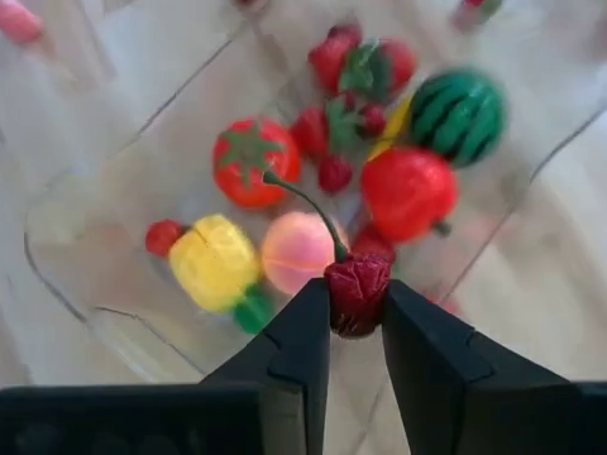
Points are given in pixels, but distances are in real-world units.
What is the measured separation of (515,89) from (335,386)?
0.835 ft

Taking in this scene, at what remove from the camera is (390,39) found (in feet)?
1.01

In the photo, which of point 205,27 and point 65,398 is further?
point 205,27

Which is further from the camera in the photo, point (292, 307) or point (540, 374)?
point (292, 307)

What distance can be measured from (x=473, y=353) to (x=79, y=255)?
27.5 cm

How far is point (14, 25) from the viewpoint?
0.939 feet

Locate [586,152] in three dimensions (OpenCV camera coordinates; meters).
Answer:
(0.214, -0.057, 0.298)

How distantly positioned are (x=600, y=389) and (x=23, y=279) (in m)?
0.32

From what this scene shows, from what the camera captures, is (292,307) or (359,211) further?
(359,211)

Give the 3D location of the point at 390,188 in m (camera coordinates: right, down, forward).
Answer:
(0.050, -0.022, 0.236)

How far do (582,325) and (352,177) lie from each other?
194 mm

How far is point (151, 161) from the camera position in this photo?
28.8 centimetres

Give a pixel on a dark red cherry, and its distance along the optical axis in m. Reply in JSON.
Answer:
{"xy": [357, 290], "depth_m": 0.102}

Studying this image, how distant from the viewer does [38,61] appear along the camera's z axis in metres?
0.30

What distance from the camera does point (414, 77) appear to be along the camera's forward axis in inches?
11.94

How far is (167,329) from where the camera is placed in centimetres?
27.2

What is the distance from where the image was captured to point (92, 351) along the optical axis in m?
0.27

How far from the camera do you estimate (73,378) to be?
267 mm
